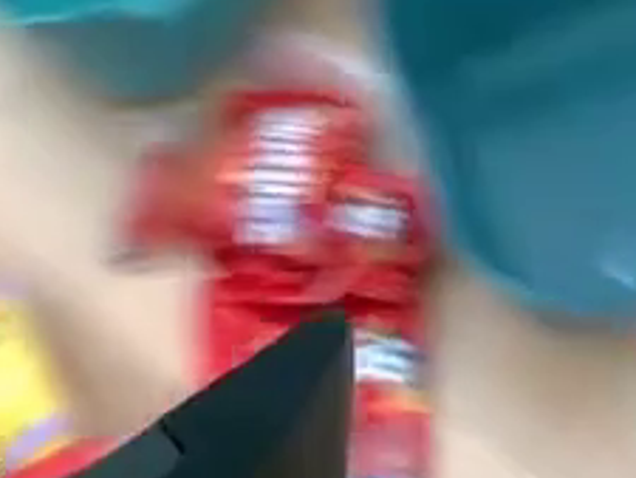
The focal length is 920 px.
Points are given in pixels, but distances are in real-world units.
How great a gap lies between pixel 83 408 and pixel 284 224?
0.321ft

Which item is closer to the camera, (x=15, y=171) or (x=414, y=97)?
(x=414, y=97)

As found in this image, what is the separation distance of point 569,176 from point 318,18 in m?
0.130

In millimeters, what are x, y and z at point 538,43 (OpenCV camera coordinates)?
(85, -75, 341)

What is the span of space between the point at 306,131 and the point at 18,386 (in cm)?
13.6

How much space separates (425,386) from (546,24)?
0.142m

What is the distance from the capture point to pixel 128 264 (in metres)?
0.363

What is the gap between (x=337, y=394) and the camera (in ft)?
0.305

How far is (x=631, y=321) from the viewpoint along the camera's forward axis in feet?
0.969

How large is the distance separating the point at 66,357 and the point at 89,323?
0.047ft

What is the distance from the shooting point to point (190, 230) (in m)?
0.354

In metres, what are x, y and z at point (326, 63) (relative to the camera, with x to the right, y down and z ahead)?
(0.004, -0.071, 0.371)

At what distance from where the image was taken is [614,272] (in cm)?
30.1

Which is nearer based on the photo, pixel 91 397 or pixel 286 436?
pixel 286 436

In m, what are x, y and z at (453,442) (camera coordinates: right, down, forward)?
(0.045, 0.066, 0.301)

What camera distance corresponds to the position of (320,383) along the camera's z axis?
8.7 centimetres

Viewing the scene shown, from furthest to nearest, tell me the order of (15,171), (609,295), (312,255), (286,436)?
1. (15,171)
2. (312,255)
3. (609,295)
4. (286,436)

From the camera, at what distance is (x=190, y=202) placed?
14.11 inches

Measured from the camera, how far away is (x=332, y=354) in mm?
92

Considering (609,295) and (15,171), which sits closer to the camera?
(609,295)

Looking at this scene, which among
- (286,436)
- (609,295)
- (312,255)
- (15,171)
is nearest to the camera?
(286,436)

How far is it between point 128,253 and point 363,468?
12.6 centimetres

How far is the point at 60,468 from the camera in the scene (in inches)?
12.32
